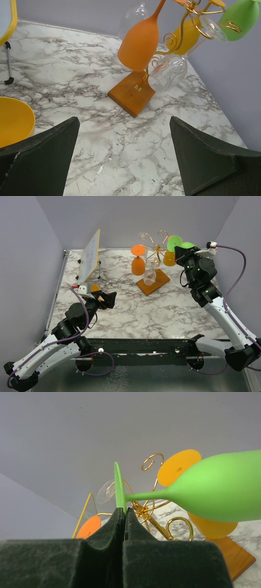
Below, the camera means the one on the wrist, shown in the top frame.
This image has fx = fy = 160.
How big is the gap between the gripper tips and the yellow cup located at (14, 120)? -> 225 mm
